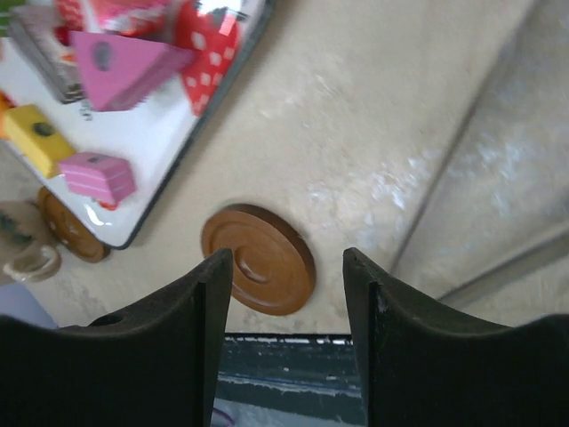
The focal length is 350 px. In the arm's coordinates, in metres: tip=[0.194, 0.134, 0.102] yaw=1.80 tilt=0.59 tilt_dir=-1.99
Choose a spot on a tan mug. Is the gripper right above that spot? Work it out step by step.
Tan mug: pixel (30, 258)
Spot straight below the gripper: (360, 172)
Gap right in the image ≈ -0.375 m
Gap up in the image ≈ -0.164 m
Image right, in the arm's axes = (cos(yaw), sin(yaw)) = (cos(1.80), sin(1.80)) = (-0.227, 0.974)
Image up, in the arm's axes = (-sin(yaw), cos(yaw)) = (-0.974, -0.227)
Move = gap right * image right + gap up * image up = -0.375 * (-0.227, 0.974) + (-0.164) * (-0.974, -0.227) = (0.245, -0.328) m
Target = tip + move = (0.194, 0.134) + (0.245, -0.328) = (0.439, -0.194) m
Distance to move = sqrt(0.245^2 + (-0.328)^2) = 0.409 m
Lined up (within 0.02 m)? 0.409 >= 0.02, so no
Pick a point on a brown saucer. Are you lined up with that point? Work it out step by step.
Brown saucer: pixel (273, 261)
Spot straight below the gripper: (360, 172)
Gap right in the image ≈ -0.063 m
Gap up in the image ≈ -0.089 m
Image right, in the arm's axes = (cos(yaw), sin(yaw)) = (cos(1.80), sin(1.80)) = (-0.227, 0.974)
Image up, in the arm's axes = (-sin(yaw), cos(yaw)) = (-0.974, -0.227)
Move = gap right * image right + gap up * image up = -0.063 * (-0.227, 0.974) + (-0.089) * (-0.974, -0.227) = (0.101, -0.041) m
Target = tip + move = (0.194, 0.134) + (0.101, -0.041) = (0.295, 0.093) m
Distance to move = sqrt(0.101^2 + (-0.041)^2) = 0.109 m
Lined up (within 0.02 m)? 0.109 >= 0.02, so no
